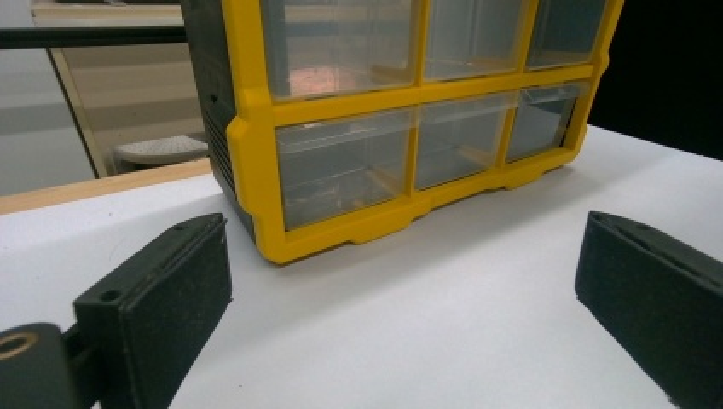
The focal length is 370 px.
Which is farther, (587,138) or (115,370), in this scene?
(587,138)

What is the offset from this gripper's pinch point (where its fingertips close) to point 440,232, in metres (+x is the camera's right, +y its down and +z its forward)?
(0.059, 0.017, 0.212)

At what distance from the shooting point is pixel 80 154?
115.3cm

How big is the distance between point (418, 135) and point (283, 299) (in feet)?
0.537

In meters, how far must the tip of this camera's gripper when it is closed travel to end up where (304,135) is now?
0.144

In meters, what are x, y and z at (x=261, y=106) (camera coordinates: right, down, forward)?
(-0.058, -0.057, 0.213)

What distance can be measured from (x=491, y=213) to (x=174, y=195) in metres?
0.314

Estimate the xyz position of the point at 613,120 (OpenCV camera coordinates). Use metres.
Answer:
(0.865, -0.292, 1.267)

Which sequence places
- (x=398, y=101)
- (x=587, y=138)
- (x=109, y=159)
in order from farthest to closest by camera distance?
(x=109, y=159) → (x=587, y=138) → (x=398, y=101)

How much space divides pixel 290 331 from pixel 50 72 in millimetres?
1253

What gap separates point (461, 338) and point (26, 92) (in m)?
1.343

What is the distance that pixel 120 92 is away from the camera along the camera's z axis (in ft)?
3.757

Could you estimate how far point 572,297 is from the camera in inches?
10.15

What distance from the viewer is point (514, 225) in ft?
1.105

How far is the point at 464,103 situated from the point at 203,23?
0.675ft

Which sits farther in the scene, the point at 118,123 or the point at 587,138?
the point at 118,123

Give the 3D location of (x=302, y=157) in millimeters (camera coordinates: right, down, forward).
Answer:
(-42, -33, 259)

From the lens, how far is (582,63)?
385mm

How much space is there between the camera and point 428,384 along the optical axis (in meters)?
0.199

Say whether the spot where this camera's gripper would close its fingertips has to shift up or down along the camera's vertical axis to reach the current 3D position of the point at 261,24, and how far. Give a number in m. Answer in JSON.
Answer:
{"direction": "up", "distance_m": 0.106}

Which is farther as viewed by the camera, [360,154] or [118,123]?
[118,123]

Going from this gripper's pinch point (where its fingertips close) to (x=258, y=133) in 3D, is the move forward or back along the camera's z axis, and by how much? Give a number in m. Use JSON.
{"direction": "forward", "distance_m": 0.105}

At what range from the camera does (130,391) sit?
62mm

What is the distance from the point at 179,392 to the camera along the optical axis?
7.55 inches

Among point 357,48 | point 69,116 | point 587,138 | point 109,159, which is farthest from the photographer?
point 109,159

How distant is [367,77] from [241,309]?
0.587ft

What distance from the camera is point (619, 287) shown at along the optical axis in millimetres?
81
